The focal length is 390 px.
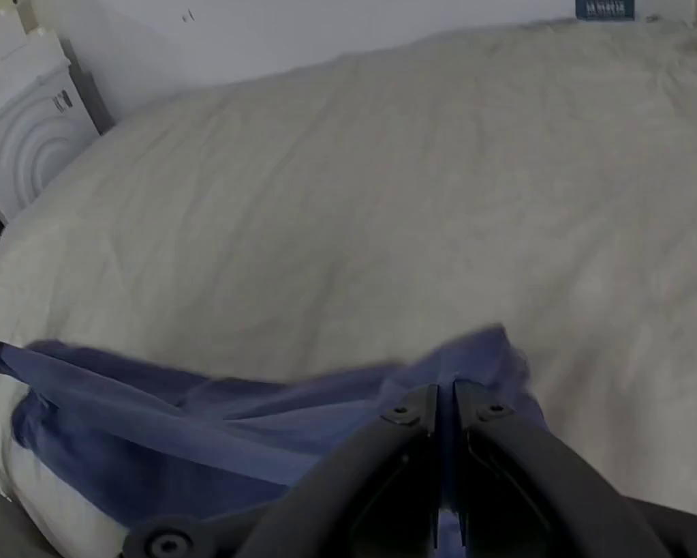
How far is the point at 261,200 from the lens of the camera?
1.741 feet

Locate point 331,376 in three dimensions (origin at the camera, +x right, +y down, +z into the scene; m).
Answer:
(-0.016, 0.080, 0.321)

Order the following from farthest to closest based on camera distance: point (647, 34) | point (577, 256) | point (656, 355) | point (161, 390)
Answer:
point (647, 34)
point (161, 390)
point (577, 256)
point (656, 355)

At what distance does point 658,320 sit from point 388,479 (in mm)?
284

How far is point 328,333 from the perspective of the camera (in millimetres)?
351

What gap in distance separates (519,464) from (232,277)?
415 mm

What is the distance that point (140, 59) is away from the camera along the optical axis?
48.04 inches

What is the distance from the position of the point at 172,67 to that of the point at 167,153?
0.671m

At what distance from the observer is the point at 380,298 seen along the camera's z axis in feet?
1.166

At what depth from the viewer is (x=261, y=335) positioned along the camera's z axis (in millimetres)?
376

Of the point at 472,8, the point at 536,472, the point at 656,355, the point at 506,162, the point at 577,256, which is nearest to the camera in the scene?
the point at 536,472

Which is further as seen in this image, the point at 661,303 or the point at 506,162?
the point at 506,162

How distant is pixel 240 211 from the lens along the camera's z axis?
0.531m

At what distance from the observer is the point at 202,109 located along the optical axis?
0.999 meters

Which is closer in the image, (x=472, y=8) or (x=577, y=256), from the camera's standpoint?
(x=577, y=256)

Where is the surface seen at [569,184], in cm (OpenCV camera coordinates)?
(23.4, -9.8, 35.7)

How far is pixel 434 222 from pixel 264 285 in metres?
0.194

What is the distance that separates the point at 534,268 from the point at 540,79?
0.422 meters

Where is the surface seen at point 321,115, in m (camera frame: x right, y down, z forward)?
(-0.060, -0.296, 0.677)

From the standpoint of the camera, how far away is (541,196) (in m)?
0.361

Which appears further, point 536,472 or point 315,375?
point 315,375

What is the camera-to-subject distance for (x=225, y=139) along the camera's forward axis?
29.66 inches

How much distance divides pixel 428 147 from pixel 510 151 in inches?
4.46
